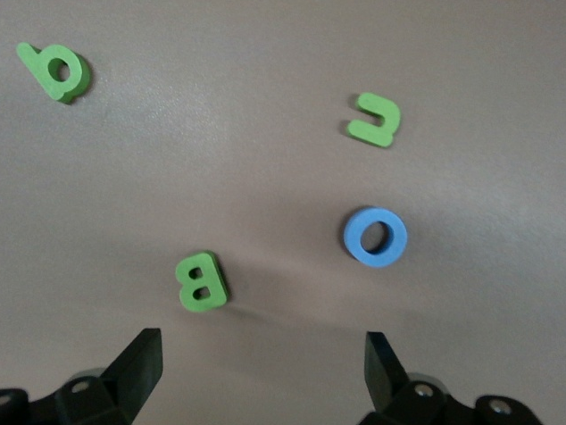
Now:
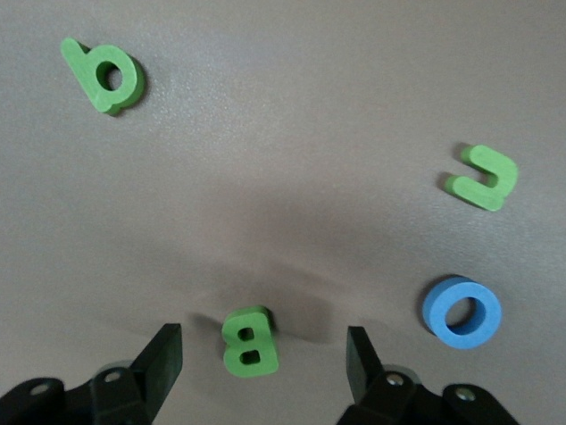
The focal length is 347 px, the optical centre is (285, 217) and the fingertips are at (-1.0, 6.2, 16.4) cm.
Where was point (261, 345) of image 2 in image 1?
[209, 282]
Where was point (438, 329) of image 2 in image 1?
[357, 253]
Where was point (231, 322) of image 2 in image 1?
[182, 264]
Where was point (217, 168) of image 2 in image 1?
[158, 138]
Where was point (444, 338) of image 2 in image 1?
[362, 260]
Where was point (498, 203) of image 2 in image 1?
[388, 139]
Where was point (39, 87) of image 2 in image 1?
[4, 87]
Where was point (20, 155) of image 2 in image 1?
out of view
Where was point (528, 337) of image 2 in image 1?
[434, 251]
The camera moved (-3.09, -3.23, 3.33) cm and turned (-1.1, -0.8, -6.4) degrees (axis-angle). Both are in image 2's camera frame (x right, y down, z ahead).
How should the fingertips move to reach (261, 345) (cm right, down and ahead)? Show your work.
In image 1: (209, 282)
Lens distortion: small
With the camera's turn undone = (209, 282) rotated by (1.1, 0.8, 6.4) degrees = (208, 266)
Shift in y = 266 - 345 = -79 px
Pixels from centre = 266 - 217 = 49 px
Depth = (focal length * move down - pixels from centre * move ahead) / shift = (347 * (-3.23) - 49 * 3.33) / (-79) = (-1120.81 - 163.17) / (-79) = -1283.98 / (-79) = 16.3 cm
Right of the camera = (x - centre x) * depth / focal length = (261 - 285) * 16.3 / 347 = -1.1 cm
Down from the camera = (y - centre y) * depth / focal length = (345 - 217) * 16.3 / 347 = 6.0 cm
Offset = (right, down, depth) - fingertips = (-1.1, 6.0, 16.3) - (-1.0, 6.2, 16.4) = (-0.1, -0.2, -0.1) cm
Would the fingertips close on that exact spot? yes
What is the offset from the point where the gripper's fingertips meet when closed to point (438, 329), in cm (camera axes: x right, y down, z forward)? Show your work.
In image 1: (357, 253)
Lens distortion: small
With the camera's turn undone = (357, 253) rotated by (1.1, 0.8, 6.4) degrees = (358, 254)
Shift in x = 358 - 438 = -80 px
Pixels from centre = 358 - 285 = 73 px
Depth = (focal length * move right - pixels from centre * move ahead) / shift = (347 * (-3.09) - 73 * 3.33) / (-80) = (-1072.23 - 243.09) / (-80) = -1315.32 / (-80) = 16.4 cm
Right of the camera = (x - centre x) * depth / focal length = (438 - 285) * 16.4 / 347 = 7.2 cm
Down from the camera = (y - centre y) * depth / focal length = (329 - 217) * 16.4 / 347 = 5.3 cm
Offset = (right, down, depth) - fingertips = (7.2, 5.3, 16.4) - (-1.0, 6.2, 16.4) = (8.2, -0.9, 0.0) cm
Would the fingertips close on that exact spot? no
